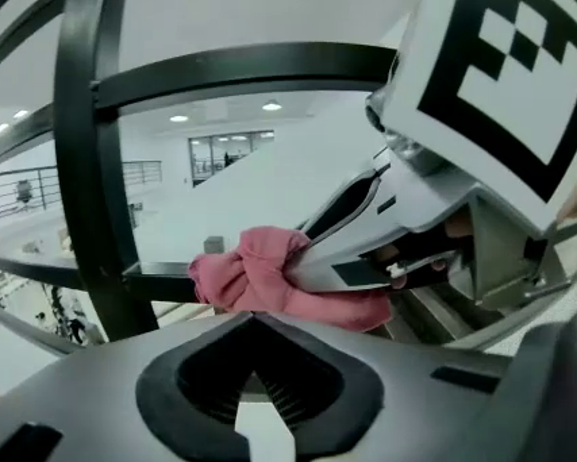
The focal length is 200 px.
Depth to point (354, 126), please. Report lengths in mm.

The camera is 1621 millimeters from point (354, 126).

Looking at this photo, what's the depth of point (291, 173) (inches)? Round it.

Its depth is about 67 inches.

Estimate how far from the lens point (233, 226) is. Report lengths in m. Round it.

1.79 meters from the camera.

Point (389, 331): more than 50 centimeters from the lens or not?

Yes.

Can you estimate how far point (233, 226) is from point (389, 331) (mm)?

Straight line: 1452 millimeters.

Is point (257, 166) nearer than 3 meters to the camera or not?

Yes.

